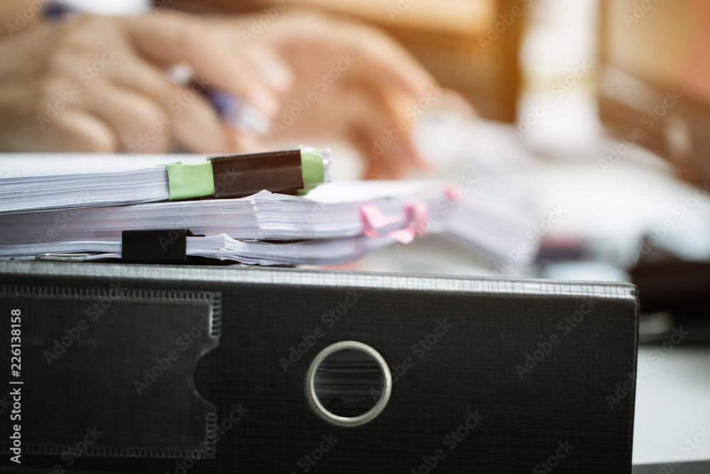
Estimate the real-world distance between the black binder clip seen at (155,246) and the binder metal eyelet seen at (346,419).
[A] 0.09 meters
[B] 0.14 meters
A
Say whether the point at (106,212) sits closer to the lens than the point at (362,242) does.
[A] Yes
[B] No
A
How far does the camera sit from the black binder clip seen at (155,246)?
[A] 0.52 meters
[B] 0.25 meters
B
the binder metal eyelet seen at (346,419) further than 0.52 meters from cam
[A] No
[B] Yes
A
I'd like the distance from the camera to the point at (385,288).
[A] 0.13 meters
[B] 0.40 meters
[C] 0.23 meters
C
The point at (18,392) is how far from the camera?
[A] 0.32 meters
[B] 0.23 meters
B
